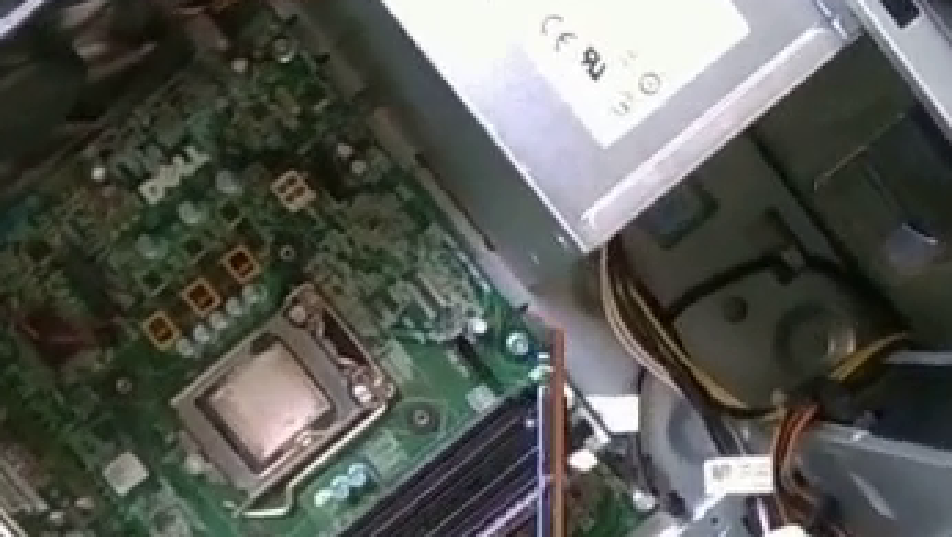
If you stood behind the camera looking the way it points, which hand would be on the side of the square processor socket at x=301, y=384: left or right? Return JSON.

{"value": "left"}

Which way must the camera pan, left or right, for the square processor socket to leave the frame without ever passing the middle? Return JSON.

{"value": "right"}

